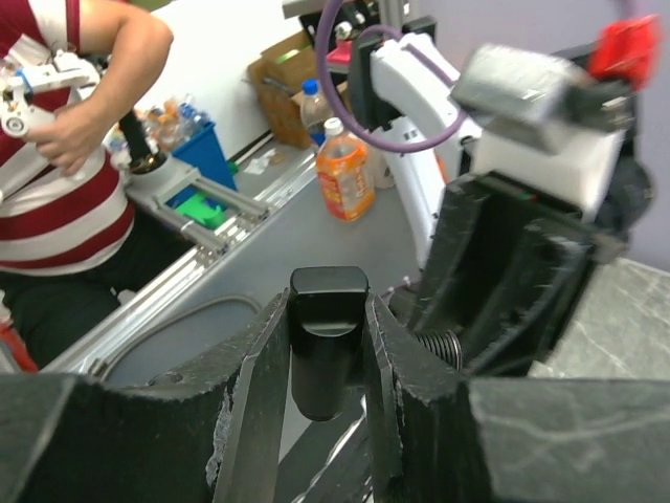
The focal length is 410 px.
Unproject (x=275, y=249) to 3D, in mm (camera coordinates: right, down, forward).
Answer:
(-135, 1, 833)

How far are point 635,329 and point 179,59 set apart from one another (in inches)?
88.14

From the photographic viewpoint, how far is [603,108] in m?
0.14

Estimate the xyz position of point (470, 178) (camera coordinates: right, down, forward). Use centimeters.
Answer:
(6.2, -3.4, 19.9)

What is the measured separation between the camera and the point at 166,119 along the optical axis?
6.256ft

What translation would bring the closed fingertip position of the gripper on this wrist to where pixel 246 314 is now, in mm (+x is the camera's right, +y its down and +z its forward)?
(-165, 97, 580)

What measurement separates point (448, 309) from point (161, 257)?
1.03 metres

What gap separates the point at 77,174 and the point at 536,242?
0.98 meters

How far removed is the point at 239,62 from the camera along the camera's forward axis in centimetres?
234.8

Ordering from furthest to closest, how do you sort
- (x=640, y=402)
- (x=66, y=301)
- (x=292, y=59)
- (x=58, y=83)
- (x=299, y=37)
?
(x=299, y=37) → (x=292, y=59) → (x=66, y=301) → (x=58, y=83) → (x=640, y=402)

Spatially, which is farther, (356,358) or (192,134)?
(192,134)

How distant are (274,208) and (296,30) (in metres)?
2.06

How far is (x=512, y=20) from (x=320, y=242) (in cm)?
48.8

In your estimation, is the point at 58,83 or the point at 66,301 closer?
the point at 58,83

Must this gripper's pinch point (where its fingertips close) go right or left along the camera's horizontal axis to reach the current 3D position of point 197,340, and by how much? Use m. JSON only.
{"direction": "left", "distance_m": 0.247}

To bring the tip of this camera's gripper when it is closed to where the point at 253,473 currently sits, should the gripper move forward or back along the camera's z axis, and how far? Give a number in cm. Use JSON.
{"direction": "back", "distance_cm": 6.4}

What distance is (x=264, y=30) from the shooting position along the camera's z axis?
239.0 centimetres

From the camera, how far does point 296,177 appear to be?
0.99 m

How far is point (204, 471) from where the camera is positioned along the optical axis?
63 mm

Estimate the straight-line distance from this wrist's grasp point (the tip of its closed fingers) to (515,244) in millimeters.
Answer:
95

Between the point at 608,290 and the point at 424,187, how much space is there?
0.37m

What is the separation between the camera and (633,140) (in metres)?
0.23

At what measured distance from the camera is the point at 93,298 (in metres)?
0.95

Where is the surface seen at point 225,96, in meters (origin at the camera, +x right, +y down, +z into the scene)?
(-0.675, -0.880, 2.367)

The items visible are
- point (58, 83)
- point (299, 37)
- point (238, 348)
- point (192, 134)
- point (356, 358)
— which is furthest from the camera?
point (299, 37)

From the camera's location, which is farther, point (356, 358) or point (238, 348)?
point (356, 358)

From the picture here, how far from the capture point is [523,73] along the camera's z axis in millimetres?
148
